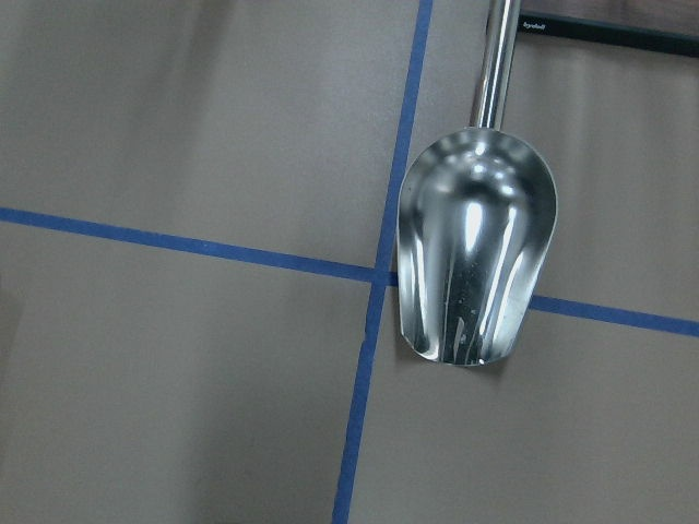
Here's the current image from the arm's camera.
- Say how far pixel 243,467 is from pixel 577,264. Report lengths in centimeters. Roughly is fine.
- About 25 centimeters.
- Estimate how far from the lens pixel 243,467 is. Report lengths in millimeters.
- About 319 millimeters.
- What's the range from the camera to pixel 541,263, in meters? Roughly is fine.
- About 0.31 meters.
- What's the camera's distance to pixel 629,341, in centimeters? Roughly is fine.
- About 33 centimeters.
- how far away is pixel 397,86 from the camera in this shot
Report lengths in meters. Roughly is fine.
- About 0.37 meters.
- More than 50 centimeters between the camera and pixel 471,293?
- No.
